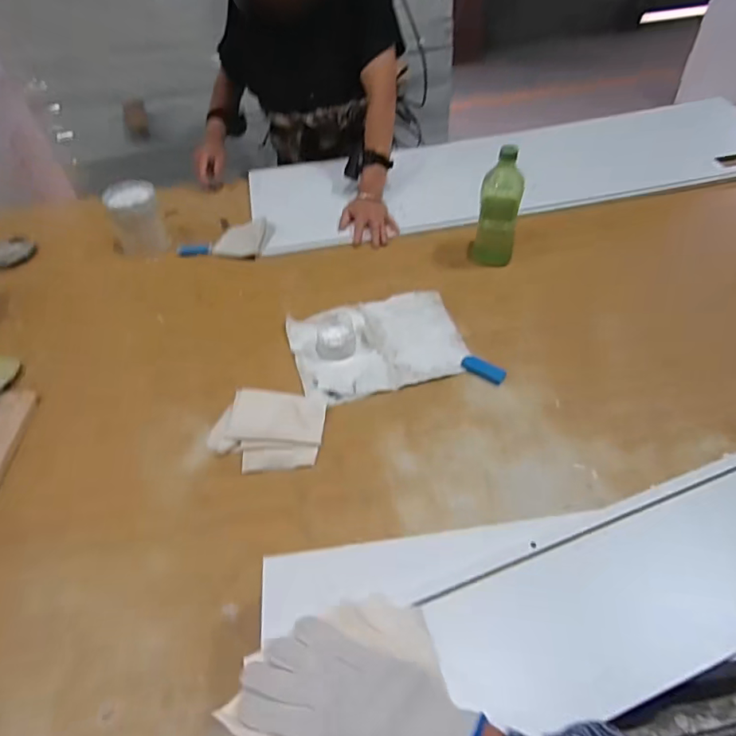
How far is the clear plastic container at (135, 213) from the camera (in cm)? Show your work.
Opposite edges: (125, 181), (147, 256)
Real size ≈ 16.0 cm
Size in the image = √((147 − 125)² + (256 − 181)²) = 78 px
Focal length ≈ 510 px
Depth = focal length × real size ÷ size in the image = 510 × 16.0 ÷ 78 = 104.6 cm
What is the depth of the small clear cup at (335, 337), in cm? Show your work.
Opposite edges: (335, 314), (335, 361)
Real size ≈ 7.7 cm
Size in the image = 361 − 314 = 47 px
Depth = focal length × real size ÷ size in the image = 510 × 7.7 ÷ 47 = 83.6 cm
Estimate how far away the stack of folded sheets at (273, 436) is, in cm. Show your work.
Opposite edges: (209, 432), (323, 432)
Real size ≈ 16.5 cm
Size in the image = 323 − 209 = 114 px
Depth = focal length × real size ÷ size in the image = 510 × 16.5 ÷ 114 = 73.8 cm
